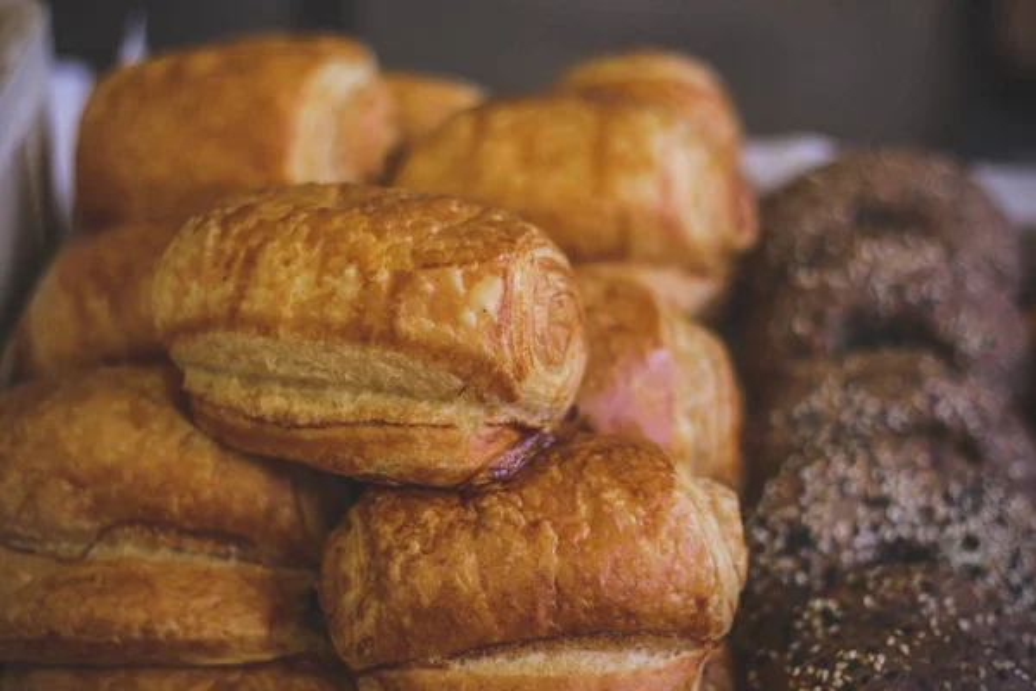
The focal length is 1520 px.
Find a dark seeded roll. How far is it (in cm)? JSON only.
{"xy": [890, 310], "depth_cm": 50.8}
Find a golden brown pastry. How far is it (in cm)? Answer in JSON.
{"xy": [372, 330], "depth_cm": 35.9}
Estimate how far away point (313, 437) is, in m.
0.372
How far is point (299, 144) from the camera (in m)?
0.454
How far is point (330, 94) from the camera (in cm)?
46.5
